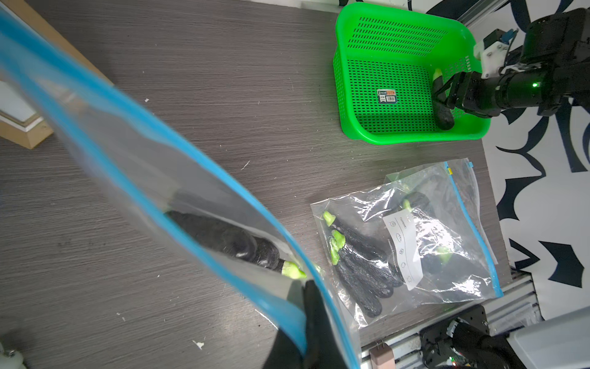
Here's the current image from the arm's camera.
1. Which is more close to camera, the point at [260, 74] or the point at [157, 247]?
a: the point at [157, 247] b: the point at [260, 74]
a
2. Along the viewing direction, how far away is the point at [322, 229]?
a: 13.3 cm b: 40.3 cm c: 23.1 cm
b
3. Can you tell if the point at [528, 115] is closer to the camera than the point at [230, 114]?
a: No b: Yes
a
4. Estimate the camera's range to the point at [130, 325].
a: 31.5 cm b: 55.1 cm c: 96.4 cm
a
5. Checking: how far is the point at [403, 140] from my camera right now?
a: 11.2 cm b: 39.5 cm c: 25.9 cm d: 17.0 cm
b
